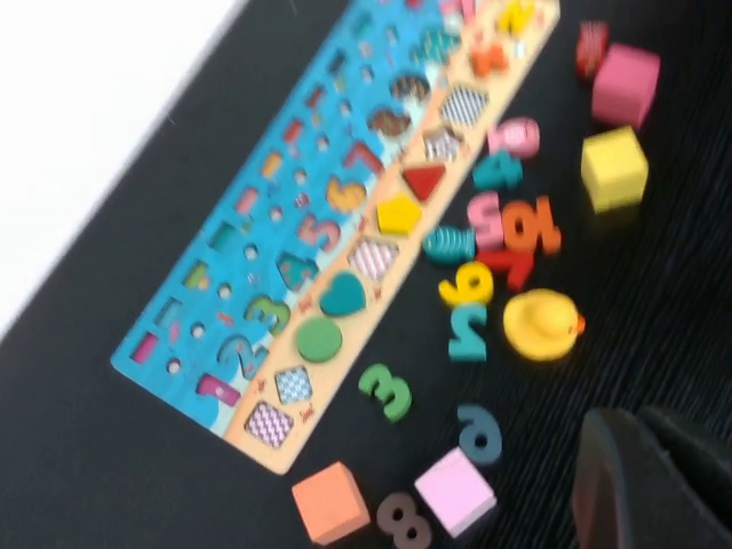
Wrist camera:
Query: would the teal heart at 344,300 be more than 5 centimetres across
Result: no
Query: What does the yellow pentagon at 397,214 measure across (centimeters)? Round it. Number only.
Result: 4
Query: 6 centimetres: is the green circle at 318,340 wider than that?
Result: no
